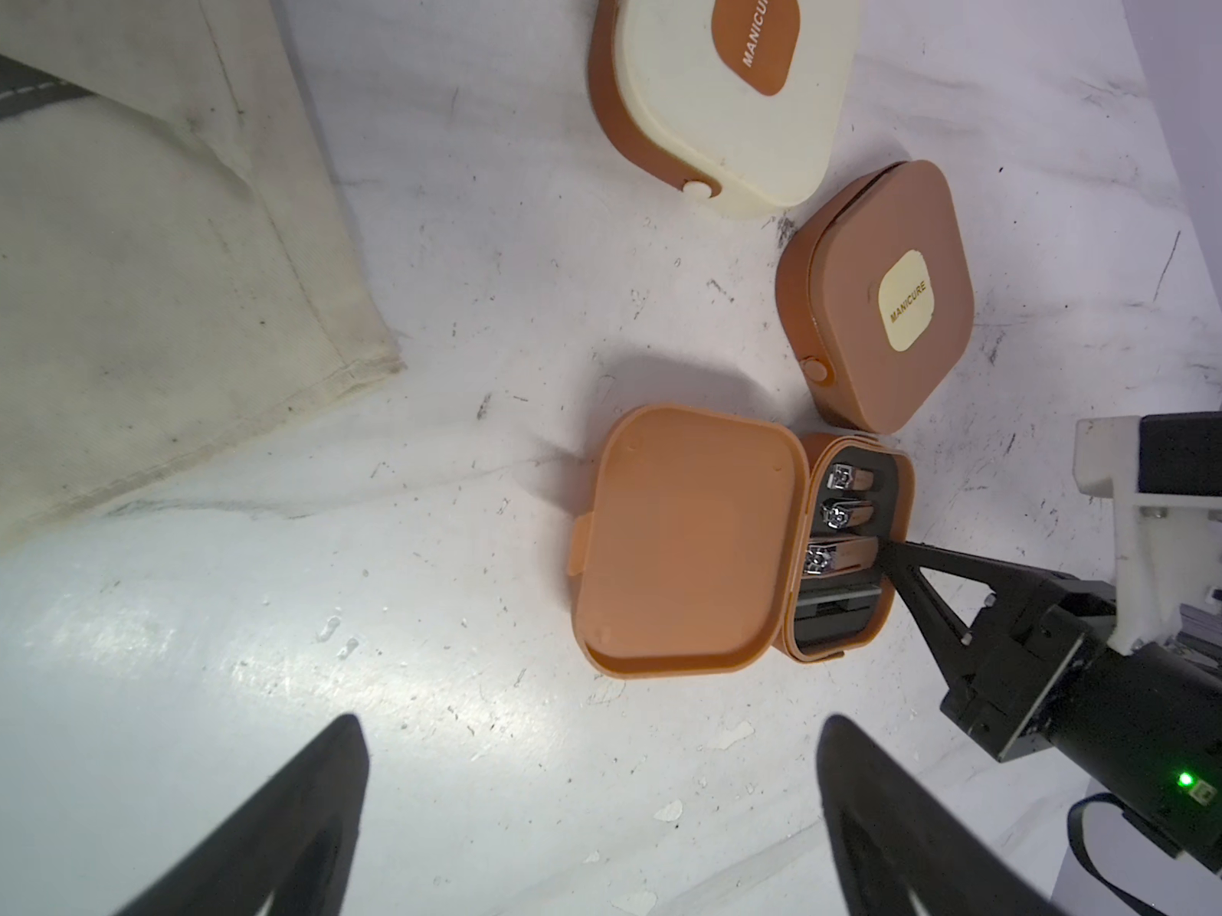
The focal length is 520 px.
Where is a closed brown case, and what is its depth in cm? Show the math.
Position in the image: (879, 295)
Endpoints: (847, 185), (906, 421)
Size in the image = √((906 − 847)² + (421 − 185)²) = 243 px
True size ≈ 11.5 cm
Distance from the camera = focal length × true size / size in the image = 520 × 11.5 / 243 = 24.6 cm
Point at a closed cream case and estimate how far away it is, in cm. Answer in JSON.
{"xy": [719, 103], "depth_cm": 19.0}
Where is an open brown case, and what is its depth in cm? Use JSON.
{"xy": [686, 541], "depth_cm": 23.0}
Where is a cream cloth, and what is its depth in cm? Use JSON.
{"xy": [73, 277], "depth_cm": 13.3}
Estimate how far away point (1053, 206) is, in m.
0.37
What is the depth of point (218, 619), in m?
0.16
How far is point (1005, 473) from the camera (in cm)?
38.8
